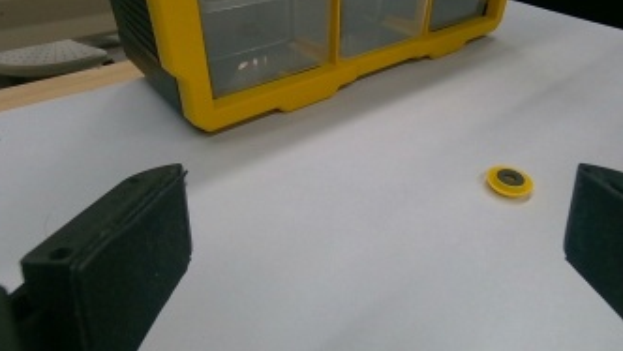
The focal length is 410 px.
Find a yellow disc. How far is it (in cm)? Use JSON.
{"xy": [509, 181], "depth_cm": 26.5}
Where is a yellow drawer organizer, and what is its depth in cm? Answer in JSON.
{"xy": [263, 14], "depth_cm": 29.4}
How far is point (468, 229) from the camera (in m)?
0.236
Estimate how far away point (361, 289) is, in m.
0.201
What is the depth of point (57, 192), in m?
0.251
